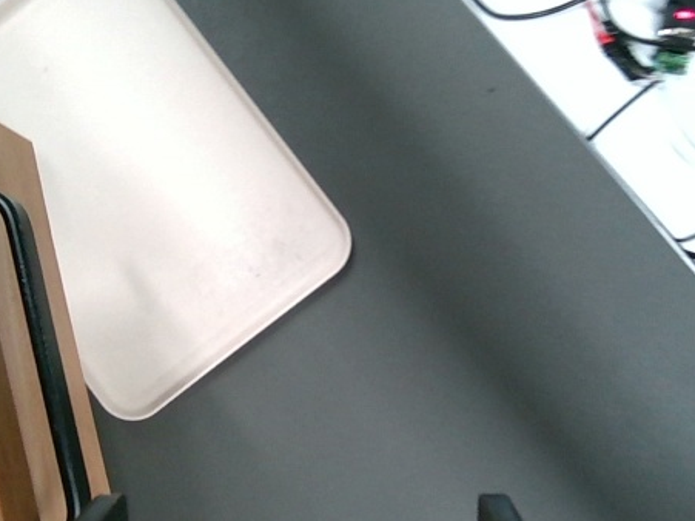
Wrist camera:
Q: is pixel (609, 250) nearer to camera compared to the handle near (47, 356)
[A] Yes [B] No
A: [B] No
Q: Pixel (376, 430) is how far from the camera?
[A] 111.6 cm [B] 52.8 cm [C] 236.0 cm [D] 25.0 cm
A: [B] 52.8 cm
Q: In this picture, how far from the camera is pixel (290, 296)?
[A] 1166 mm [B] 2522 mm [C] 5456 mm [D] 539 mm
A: [D] 539 mm
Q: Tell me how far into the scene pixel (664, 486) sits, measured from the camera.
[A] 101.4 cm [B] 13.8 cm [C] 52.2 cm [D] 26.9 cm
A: [C] 52.2 cm
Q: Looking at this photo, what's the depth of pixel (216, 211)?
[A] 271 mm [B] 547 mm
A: [B] 547 mm
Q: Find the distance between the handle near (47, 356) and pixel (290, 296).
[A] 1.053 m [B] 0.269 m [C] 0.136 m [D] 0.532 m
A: [B] 0.269 m
